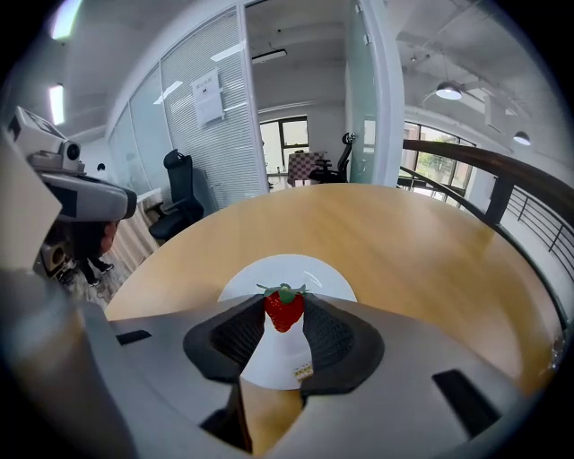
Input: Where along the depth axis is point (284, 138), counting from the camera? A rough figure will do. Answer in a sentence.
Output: Point (284, 138) sits 3.65 m from the camera.
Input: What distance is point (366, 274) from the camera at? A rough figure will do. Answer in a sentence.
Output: From the viewpoint of this photo, point (366, 274) is 0.16 m away.
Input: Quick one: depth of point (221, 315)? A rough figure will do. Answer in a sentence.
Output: From where the picture was taken, point (221, 315) is about 0.06 m away.
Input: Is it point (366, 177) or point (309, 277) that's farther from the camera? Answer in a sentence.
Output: Given point (366, 177) and point (309, 277), the farther one from the lens is point (366, 177).
